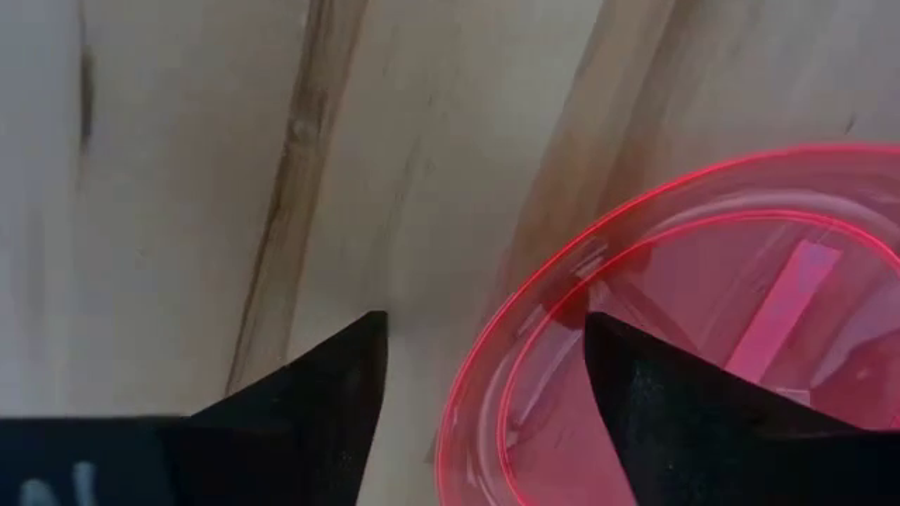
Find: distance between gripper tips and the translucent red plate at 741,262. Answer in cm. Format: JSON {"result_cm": 6.2}
